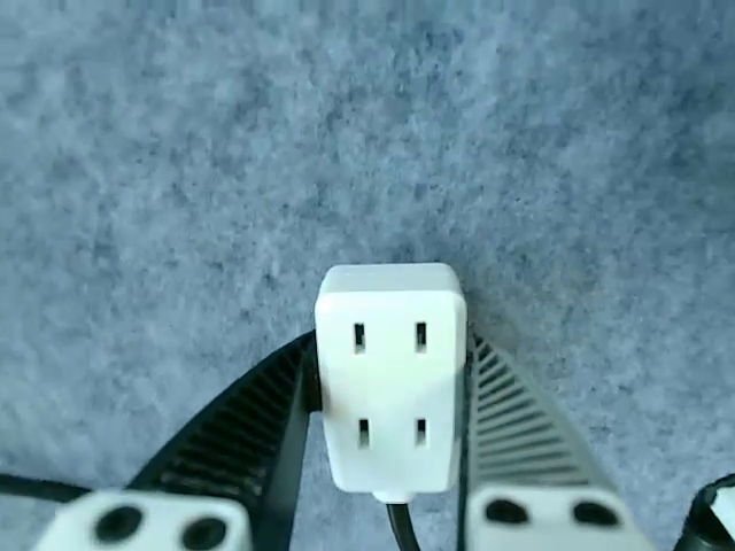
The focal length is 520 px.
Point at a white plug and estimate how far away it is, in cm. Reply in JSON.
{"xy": [392, 320], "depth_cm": 11.0}
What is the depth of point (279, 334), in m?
0.135
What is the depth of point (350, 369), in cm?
11.5
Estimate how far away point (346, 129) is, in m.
0.111
